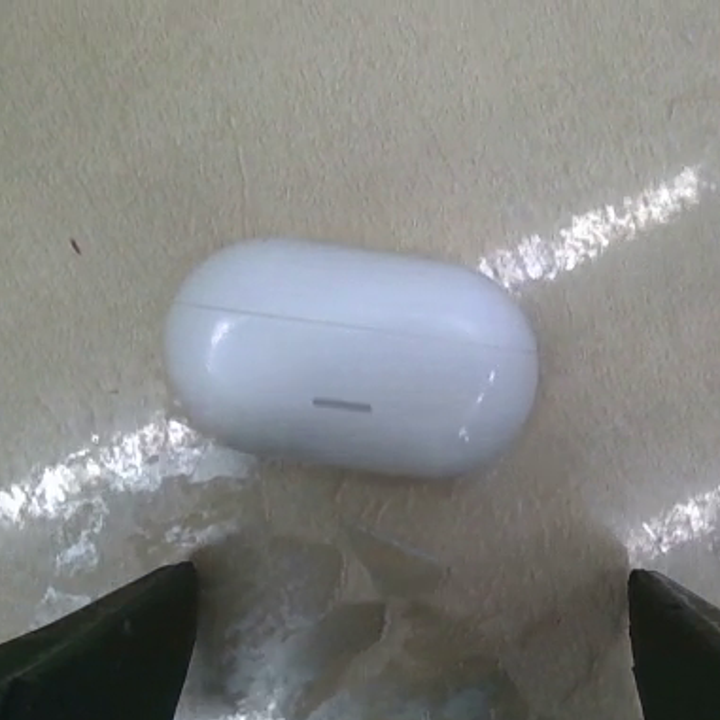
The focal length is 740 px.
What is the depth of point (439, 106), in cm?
14.3
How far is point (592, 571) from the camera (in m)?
0.156
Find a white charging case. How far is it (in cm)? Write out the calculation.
Pixel: (314, 354)
Edges: (167, 333), (534, 383)
Size in the image = √((534 - 167)² + (383 - 333)²) = 370 px
True size ≈ 6.5 cm
Depth = focal length · true size / size in the image = 740 · 6.5 / 370 = 13.0 cm
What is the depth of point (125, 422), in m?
0.147
